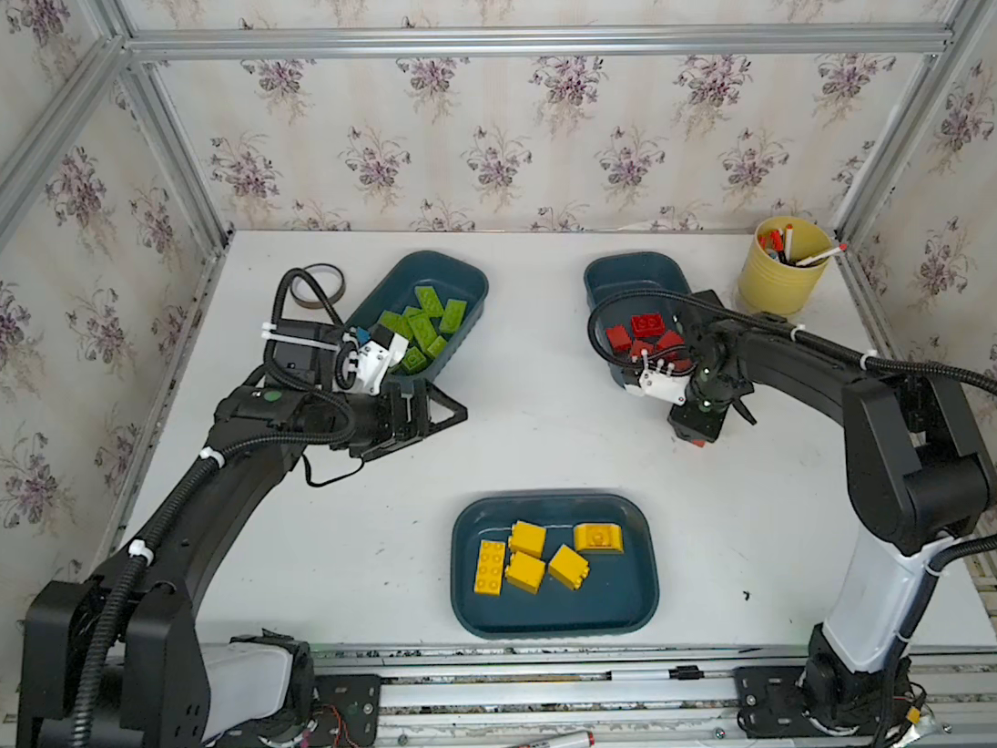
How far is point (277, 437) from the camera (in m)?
0.566
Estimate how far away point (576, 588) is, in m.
0.824
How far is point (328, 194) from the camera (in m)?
1.207
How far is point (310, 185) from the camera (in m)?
1.196
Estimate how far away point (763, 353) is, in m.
0.681
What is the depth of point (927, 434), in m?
0.567
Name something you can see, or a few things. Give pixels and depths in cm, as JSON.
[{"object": "small yellow lego brick", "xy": [525, 571], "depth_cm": 82.2}, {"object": "long yellow lego brick", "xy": [491, 557], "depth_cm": 84.7}, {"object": "green lego brick", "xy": [427, 296], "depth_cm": 112.2}, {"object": "yellow lego brick", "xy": [527, 536], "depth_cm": 85.1}, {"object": "green lego brick upright", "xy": [450, 319], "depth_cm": 109.5}]
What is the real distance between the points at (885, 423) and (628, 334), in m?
0.571
